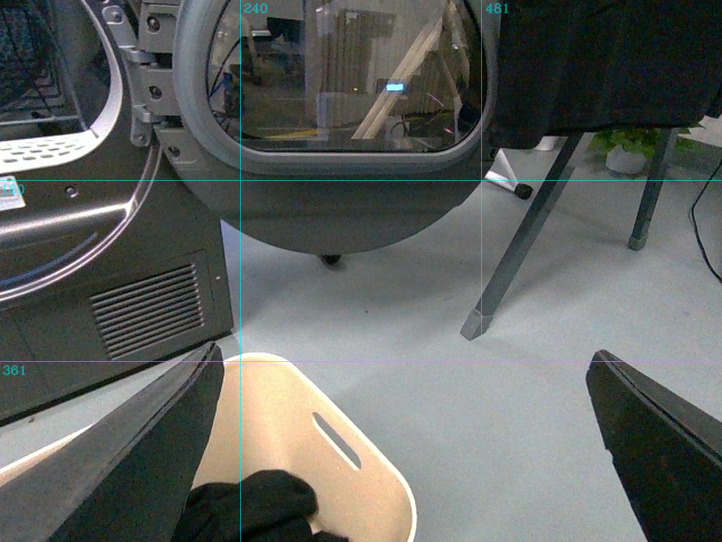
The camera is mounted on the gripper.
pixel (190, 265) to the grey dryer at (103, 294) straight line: 14 centimetres.
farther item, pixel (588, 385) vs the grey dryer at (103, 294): The grey dryer at (103, 294).
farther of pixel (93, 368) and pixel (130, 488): Pixel (93, 368).
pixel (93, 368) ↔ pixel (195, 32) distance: 56 centimetres.
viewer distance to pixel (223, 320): 83 centimetres.
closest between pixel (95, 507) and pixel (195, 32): Pixel (95, 507).
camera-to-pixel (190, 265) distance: 76 centimetres.
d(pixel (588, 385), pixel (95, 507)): 10 centimetres.
